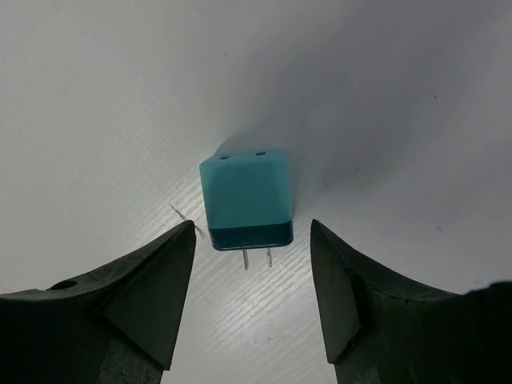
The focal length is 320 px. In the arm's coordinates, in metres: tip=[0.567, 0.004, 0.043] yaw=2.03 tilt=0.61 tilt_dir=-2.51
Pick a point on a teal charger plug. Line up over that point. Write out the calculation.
Teal charger plug: pixel (246, 186)
Where the gripper would land: (251, 229)
Offset right in the image ≈ -0.001 m
Offset up in the image ≈ 0.023 m
Image right, in the arm's axes = (cos(yaw), sin(yaw)) = (cos(2.03), sin(2.03)) = (-0.443, 0.896)
Image up, in the arm's axes = (-sin(yaw), cos(yaw)) = (-0.896, -0.443)
Move = offset right * image right + offset up * image up = -0.001 * (-0.443, 0.896) + 0.023 * (-0.896, -0.443) = (-0.020, -0.011) m
New position = tip + move = (0.567, 0.004) + (-0.020, -0.011) = (0.547, -0.007) m
Length of the move = sqrt((-0.020)^2 + (-0.011)^2) = 0.023 m
Already lined up (within 0.02 m)? 0.023 >= 0.02, so no
